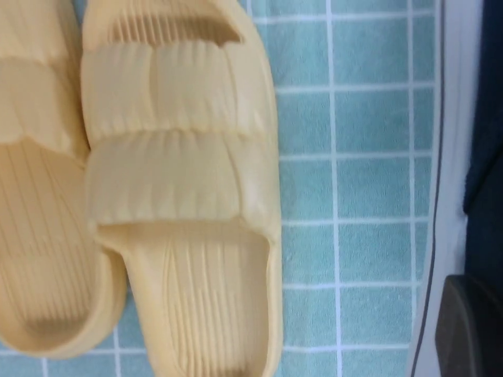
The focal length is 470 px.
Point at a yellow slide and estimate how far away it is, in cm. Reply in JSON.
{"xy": [184, 212], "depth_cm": 22.6}
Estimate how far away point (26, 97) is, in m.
0.233
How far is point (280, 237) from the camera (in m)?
0.270
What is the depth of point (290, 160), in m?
0.289
